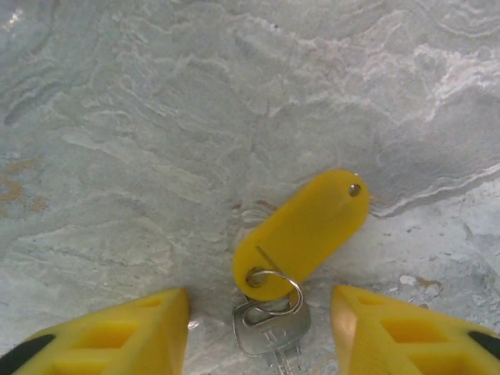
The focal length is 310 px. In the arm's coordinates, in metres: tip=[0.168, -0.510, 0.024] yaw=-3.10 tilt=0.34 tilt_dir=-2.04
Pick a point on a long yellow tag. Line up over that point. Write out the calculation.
Long yellow tag: pixel (305, 230)
Going straight down, the gripper lands at: (258, 303)
Offset right in the picture ≈ 0.015 m
Offset up in the picture ≈ 0.021 m
Picture right, in the arm's axes = (cos(yaw), sin(yaw)) = (cos(-3.10), sin(-3.10)) = (-0.999, -0.042)
Picture up, in the arm's axes = (-sin(yaw), cos(yaw)) = (0.042, -0.999)
Move = offset right * picture right + offset up * picture up = 0.015 * (-0.999, -0.042) + 0.021 * (0.042, -0.999) = (-0.014, -0.022) m
Goal = tip + move = (0.168, -0.510) + (-0.014, -0.022) = (0.154, -0.532) m
Distance to move = sqrt((-0.014)^2 + (-0.022)^2) = 0.026 m
Lined up before moving (within 0.02 m)? 0.026 >= 0.02, so no
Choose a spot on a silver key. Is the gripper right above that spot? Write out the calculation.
Silver key: pixel (269, 331)
Going straight down, the gripper lands at: (258, 303)
Offset right in the picture ≈ 0.004 m
Offset up in the picture ≈ -0.013 m
Picture right, in the arm's axes = (cos(yaw), sin(yaw)) = (cos(-3.10), sin(-3.10)) = (-0.999, -0.042)
Picture up, in the arm's axes = (-sin(yaw), cos(yaw)) = (0.042, -0.999)
Move = offset right * picture right + offset up * picture up = 0.004 * (-0.999, -0.042) + (-0.013) * (0.042, -0.999) = (-0.005, 0.013) m
Goal = tip + move = (0.168, -0.510) + (-0.005, 0.013) = (0.163, -0.497) m
Distance to move = sqrt((-0.005)^2 + 0.013^2) = 0.014 m
Lined up (within 0.02 m)? 0.014 < 0.02, so yes
